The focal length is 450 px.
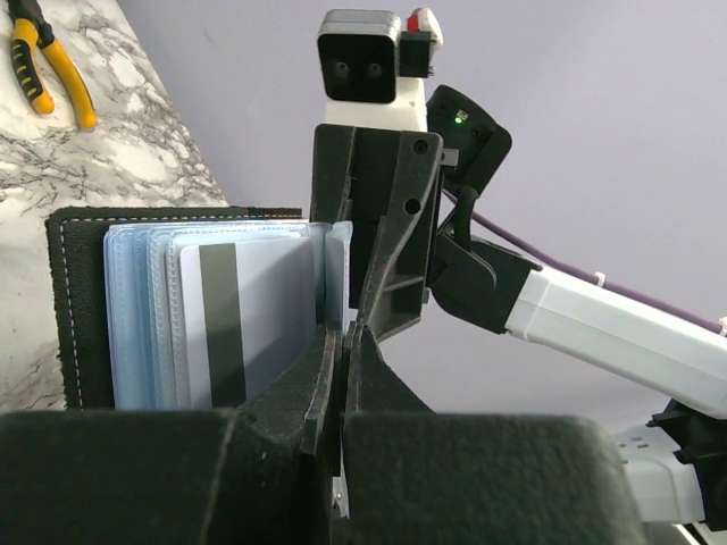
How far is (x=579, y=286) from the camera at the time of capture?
31.3cm

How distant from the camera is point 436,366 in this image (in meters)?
0.675

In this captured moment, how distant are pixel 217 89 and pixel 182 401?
1.852 ft

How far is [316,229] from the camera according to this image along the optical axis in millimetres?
141

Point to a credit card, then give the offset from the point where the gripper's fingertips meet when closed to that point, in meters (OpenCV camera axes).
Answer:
[267,319], offset (-0.022, -0.007, -0.019)

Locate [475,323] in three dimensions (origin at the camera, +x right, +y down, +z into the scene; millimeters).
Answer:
(78, 33, 323)

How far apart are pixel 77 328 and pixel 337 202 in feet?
0.421

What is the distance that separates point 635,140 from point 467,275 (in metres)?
0.391

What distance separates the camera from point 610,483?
3.1 cm

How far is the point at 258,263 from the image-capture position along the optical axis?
0.411ft

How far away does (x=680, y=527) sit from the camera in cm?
32.7

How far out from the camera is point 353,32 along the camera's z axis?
213 mm

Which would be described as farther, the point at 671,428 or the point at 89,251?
the point at 671,428

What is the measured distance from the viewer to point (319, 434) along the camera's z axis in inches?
3.06

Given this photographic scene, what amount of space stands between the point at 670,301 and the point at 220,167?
0.639 m

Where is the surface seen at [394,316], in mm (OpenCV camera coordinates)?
(14, 20, 235)

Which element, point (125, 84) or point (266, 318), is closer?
point (266, 318)

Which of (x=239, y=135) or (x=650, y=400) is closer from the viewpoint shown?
(x=239, y=135)
